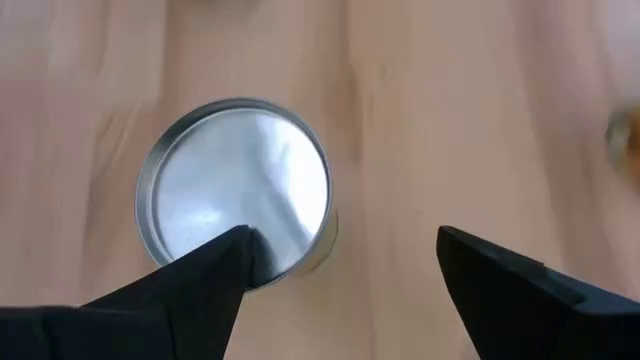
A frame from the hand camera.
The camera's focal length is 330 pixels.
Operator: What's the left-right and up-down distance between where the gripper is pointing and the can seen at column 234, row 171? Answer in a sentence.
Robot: Pointing the fingers straight at the can seen at column 234, row 171 calls for a shift of 4.0 centimetres to the left and 1.9 centimetres up.
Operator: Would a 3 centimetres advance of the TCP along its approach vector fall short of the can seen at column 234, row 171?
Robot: no
